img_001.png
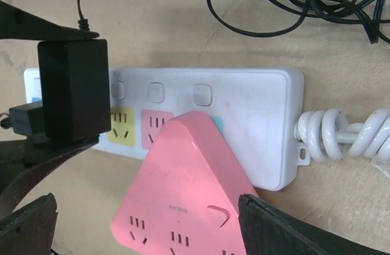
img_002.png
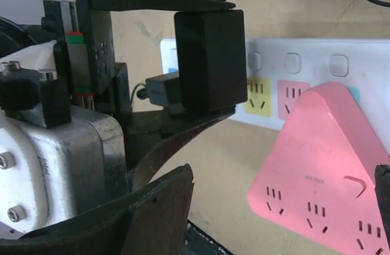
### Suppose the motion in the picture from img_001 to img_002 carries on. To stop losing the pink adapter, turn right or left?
right

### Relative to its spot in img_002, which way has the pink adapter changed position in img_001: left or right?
left

